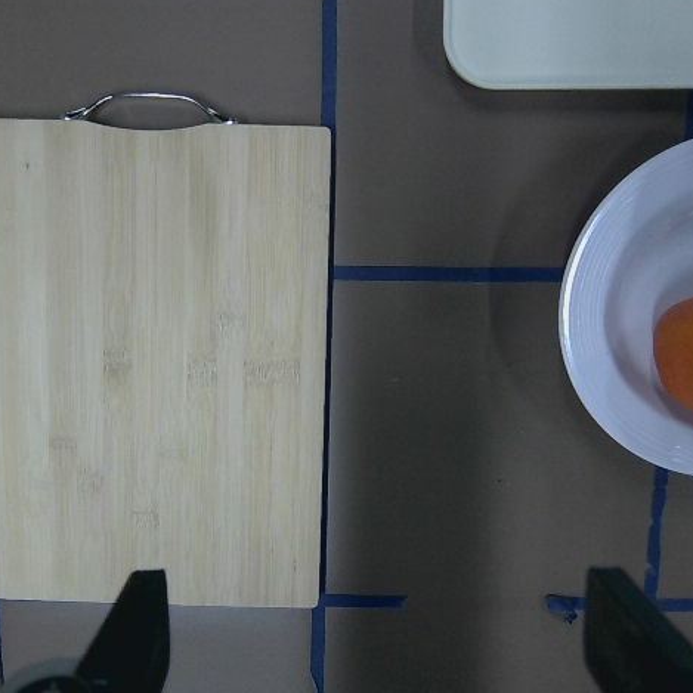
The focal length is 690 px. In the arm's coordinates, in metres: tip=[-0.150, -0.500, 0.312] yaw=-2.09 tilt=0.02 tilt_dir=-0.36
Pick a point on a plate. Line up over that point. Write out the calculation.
Plate: pixel (692, 226)
Going straight down, the gripper lands at: (340, 380)
Error right in the picture ≈ 0.234 m
Error up in the picture ≈ 0.102 m
Picture right, in the arm's axes = (cos(yaw), sin(yaw)) = (cos(-2.09), sin(-2.09)) = (-0.496, -0.868)
Picture up, in the arm's axes = (-sin(yaw), cos(yaw)) = (0.868, -0.496)
Move = error right × picture right + error up × picture up = 0.234 × (-0.496, -0.868) + 0.102 × (0.868, -0.496) = (-0.028, -0.254) m
Target = tip + move = (-0.150, -0.500) + (-0.028, -0.254) = (-0.178, -0.754) m
Distance to move = √((-0.028)² + (-0.254)²) = 0.256 m
Lined up before moving (within 0.02 m)? 0.256 ≥ 0.02, so no
